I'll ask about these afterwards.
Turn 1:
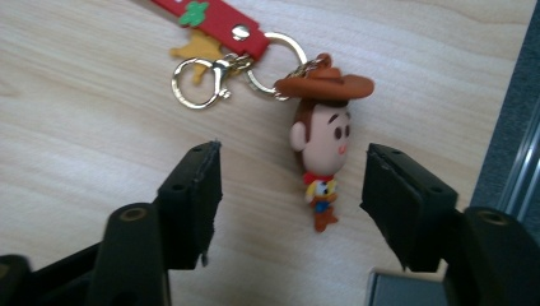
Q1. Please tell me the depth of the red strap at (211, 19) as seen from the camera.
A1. 128 millimetres

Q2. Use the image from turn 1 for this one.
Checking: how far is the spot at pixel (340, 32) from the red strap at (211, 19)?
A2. 62 millimetres

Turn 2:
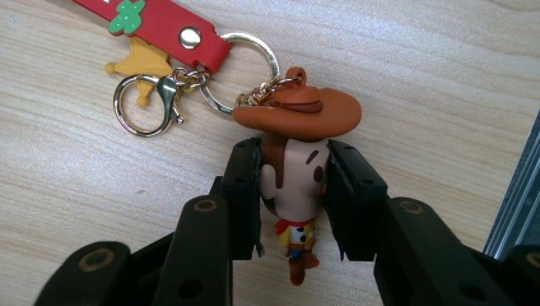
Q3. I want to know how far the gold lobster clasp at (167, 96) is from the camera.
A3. 104 millimetres

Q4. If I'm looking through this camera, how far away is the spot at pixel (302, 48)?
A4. 104 millimetres

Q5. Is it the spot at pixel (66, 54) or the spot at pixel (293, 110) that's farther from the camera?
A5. The spot at pixel (66, 54)

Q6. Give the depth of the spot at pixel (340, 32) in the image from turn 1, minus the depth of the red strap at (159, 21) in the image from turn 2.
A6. 35 millimetres

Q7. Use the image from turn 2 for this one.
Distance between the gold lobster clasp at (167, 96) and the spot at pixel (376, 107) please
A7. 80 millimetres

